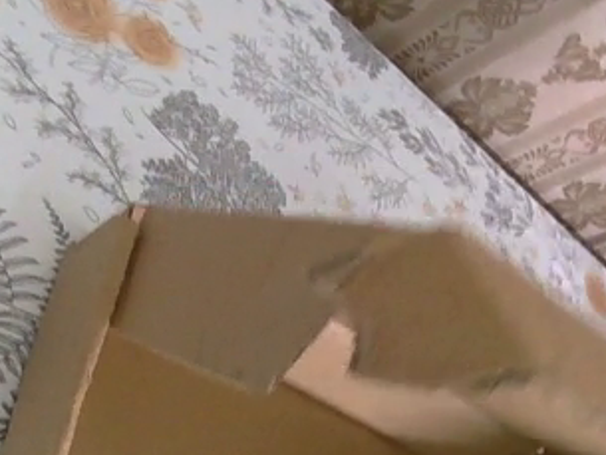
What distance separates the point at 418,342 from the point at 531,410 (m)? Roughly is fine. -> The distance is about 0.02 m.
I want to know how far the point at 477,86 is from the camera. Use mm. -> Looks like 592 mm.
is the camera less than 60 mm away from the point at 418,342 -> No
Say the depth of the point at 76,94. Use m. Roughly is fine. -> Roughly 0.35 m from the viewpoint.
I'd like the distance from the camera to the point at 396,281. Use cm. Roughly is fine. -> 16 cm from the camera.
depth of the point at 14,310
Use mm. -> Maybe 291 mm.
